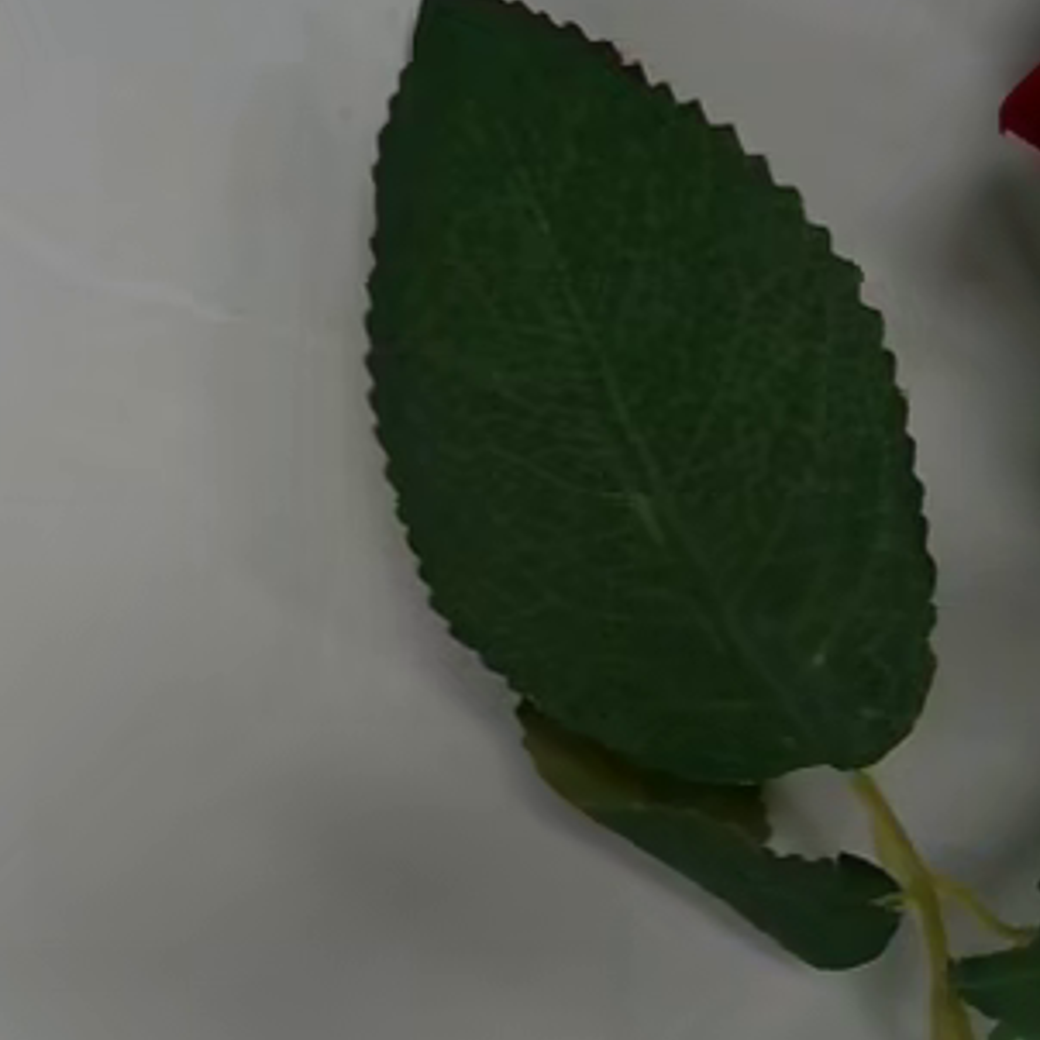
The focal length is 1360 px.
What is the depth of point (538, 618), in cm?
11.5
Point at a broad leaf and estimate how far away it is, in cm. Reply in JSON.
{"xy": [614, 404], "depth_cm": 10.8}
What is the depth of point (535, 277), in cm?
10.9
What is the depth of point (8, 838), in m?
0.152
